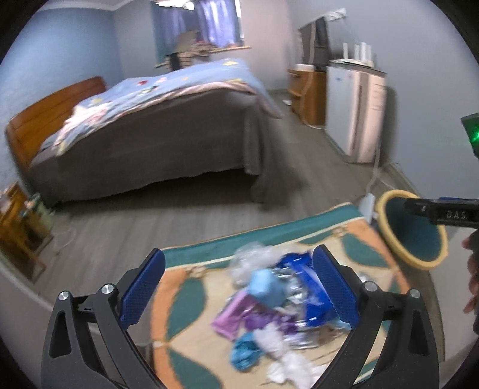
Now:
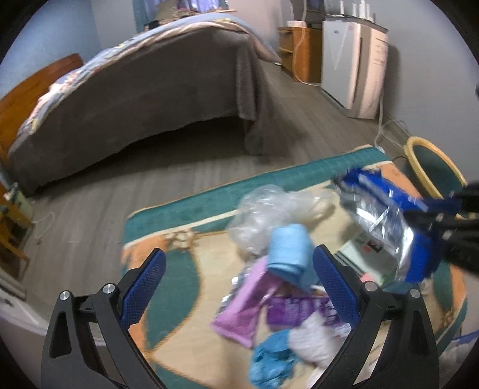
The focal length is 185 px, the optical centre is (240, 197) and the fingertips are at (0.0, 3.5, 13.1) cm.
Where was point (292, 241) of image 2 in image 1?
[262, 279]
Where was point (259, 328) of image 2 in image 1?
[240, 329]
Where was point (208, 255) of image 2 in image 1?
[213, 284]
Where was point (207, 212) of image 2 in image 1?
[214, 255]
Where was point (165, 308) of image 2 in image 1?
[181, 313]
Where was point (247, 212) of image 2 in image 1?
[238, 259]
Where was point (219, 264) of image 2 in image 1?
[219, 289]
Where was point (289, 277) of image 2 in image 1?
[259, 300]
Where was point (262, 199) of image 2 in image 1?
[248, 251]
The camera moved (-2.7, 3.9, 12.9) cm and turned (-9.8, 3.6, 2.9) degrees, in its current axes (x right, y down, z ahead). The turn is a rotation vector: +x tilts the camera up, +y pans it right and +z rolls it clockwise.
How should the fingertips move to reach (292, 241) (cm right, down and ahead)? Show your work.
Same point in image 1: (262, 279)
Lens distortion: small
With the camera's turn undone = (262, 279) rotated by (9.8, -3.6, -2.9) degrees = (252, 242)
Parallax in x = 252 - 292 = -40 px
Pixels from centre = 252 - 240 = 12 px
Depth = (focal length * move right - pixels from centre * move ahead) / parallax = (185 * (-2.7) - 12 * 12.9) / (-40) = (-499.5 - 154.8) / (-40) = -654.3 / (-40) = 16.4 cm
Right of the camera ~ 4.9 cm
Down from the camera ~ 4.1 cm
From the fingertips = (right, down, depth) - fingertips = (4.9, 4.1, 16.4) - (0.0, 3.5, 13.1) = (4.9, 0.6, 3.3) cm
Is that point where the fingertips would close? no
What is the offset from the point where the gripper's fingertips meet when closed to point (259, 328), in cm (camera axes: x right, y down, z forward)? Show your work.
Same point in image 1: (240, 329)
Lens distortion: too large to triangulate
Estimated depth ~ 16.1 cm
Right of the camera ~ 2.1 cm
Down from the camera ~ 14.1 cm
From the fingertips = (right, down, depth) - fingertips = (2.1, 14.1, 16.1) - (0.0, 3.5, 13.1) = (2.1, 10.6, 3.0) cm
Is that point where the fingertips would close? no
